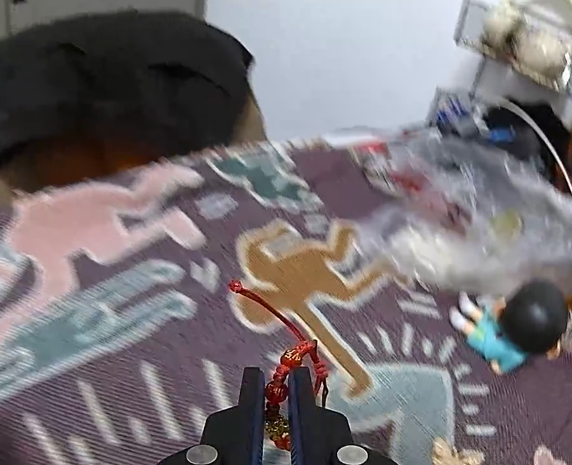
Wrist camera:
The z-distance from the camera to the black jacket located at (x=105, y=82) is 50.5 centimeters.
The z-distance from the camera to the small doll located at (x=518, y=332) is 26.7 centimeters.
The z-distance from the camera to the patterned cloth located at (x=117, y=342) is 26.7 centimeters.
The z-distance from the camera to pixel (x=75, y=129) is 48.9 centimeters.
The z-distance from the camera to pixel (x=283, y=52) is 121.1 centimeters.
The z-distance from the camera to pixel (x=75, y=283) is 30.2 centimeters.
